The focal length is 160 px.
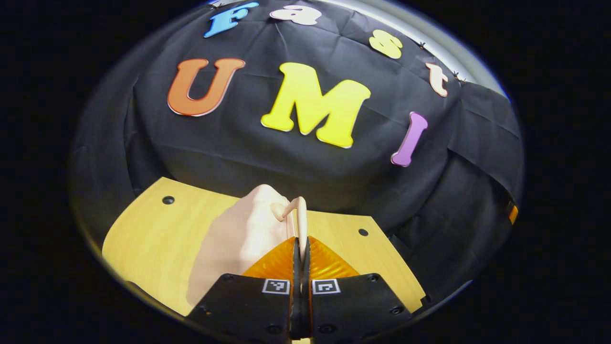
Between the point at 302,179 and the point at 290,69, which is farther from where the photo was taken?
the point at 302,179

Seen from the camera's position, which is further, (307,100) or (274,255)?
(307,100)

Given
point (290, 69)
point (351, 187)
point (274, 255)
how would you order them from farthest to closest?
point (351, 187) > point (290, 69) > point (274, 255)

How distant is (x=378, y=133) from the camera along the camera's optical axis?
20.25 inches

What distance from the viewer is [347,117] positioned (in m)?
0.478

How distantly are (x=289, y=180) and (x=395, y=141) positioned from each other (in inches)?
18.88

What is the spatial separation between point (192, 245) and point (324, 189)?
1.750 feet

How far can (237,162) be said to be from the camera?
1.688 ft

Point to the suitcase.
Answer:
(243,239)

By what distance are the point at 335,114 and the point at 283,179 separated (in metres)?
0.326

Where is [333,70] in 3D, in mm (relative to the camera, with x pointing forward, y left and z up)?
(399, -99, 402)

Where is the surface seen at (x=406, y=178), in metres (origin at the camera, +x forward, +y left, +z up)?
(0.638, -0.516, -0.025)

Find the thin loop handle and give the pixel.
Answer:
(300, 215)

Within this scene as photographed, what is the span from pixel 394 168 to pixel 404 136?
17.0 cm

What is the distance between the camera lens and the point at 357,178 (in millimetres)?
596

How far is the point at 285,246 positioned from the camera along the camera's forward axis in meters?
0.118

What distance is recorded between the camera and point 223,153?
0.493 metres

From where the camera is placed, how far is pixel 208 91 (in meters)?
0.383

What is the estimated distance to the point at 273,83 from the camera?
410mm
